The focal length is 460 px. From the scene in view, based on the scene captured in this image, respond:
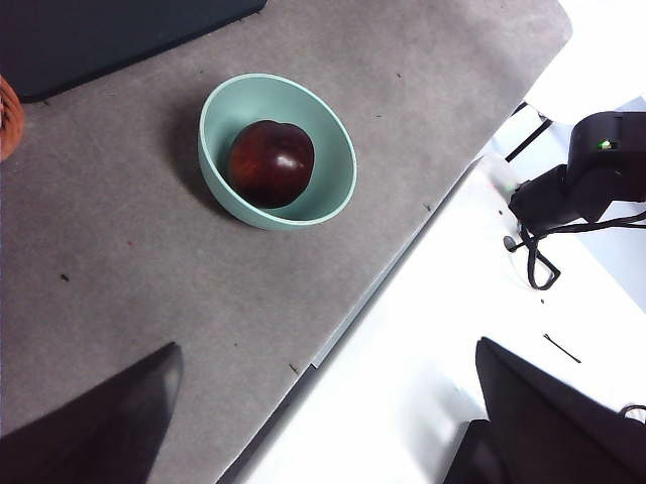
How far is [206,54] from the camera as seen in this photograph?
388 mm

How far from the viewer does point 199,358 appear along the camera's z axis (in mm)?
299

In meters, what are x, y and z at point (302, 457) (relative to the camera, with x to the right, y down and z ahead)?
(-0.019, 0.145, 0.310)

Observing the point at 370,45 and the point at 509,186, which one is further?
the point at 509,186

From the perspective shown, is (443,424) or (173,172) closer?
(173,172)

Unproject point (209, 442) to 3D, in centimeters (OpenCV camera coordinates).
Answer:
(-7.5, 12.4, 28.5)

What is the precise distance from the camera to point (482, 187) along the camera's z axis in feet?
1.690

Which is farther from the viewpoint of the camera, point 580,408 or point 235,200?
point 235,200

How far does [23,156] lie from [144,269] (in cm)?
10.1

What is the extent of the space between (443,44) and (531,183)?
0.211 metres

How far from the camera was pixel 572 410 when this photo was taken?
8.3 centimetres

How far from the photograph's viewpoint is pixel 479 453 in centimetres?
37.0

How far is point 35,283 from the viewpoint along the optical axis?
26.8 centimetres

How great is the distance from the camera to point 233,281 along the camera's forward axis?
329mm

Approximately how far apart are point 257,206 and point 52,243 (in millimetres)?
133

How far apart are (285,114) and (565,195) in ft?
0.959

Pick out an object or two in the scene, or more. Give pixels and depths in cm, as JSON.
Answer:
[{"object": "plum", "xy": [270, 162], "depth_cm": 31.6}, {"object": "bowl", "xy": [217, 112], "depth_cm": 32.7}]

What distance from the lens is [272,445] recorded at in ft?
0.996
